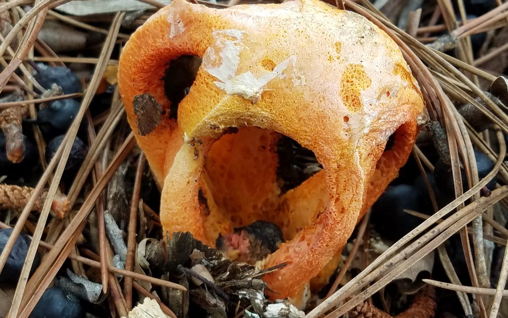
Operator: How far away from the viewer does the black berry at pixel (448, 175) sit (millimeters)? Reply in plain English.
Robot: The black berry at pixel (448, 175) is at a depth of 125 millimeters.
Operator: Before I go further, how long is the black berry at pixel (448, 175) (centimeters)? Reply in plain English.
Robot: Measured along its longest side, the black berry at pixel (448, 175) is about 1.3 centimeters.
